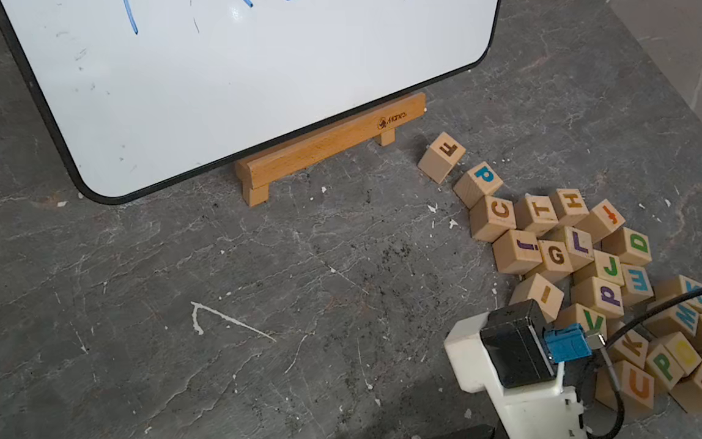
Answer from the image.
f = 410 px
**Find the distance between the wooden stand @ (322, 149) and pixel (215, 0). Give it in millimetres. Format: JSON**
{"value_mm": 125}

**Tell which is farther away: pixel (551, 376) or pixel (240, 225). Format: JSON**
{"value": "pixel (240, 225)"}

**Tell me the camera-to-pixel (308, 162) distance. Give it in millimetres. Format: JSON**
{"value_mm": 339}

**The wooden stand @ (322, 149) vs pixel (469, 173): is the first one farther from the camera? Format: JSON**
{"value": false}

